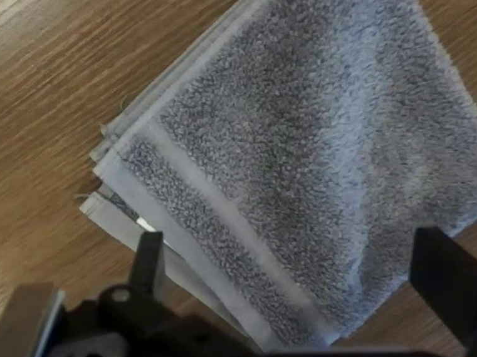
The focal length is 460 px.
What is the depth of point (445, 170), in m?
0.240
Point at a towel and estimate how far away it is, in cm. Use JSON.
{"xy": [305, 143], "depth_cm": 22.7}
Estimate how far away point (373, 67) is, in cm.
22.0
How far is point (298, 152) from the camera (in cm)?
22.8
